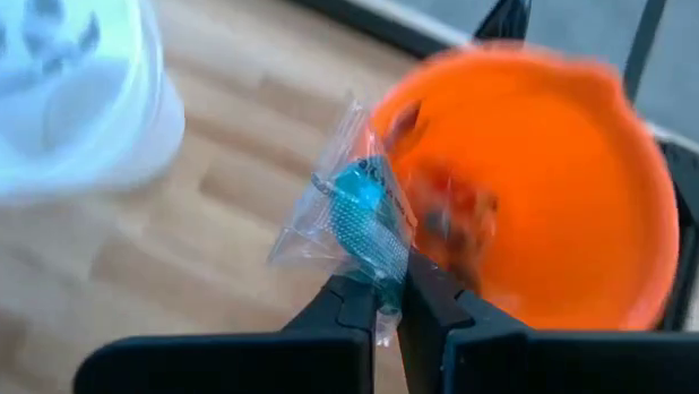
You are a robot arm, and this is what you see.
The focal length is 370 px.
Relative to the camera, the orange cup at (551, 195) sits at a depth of 24.0 centimeters.
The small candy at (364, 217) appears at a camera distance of 8.9 centimeters.
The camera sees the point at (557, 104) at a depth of 20.2 centimeters.
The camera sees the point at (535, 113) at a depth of 21.4 centimeters.
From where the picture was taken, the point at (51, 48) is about 26.0 centimeters away.
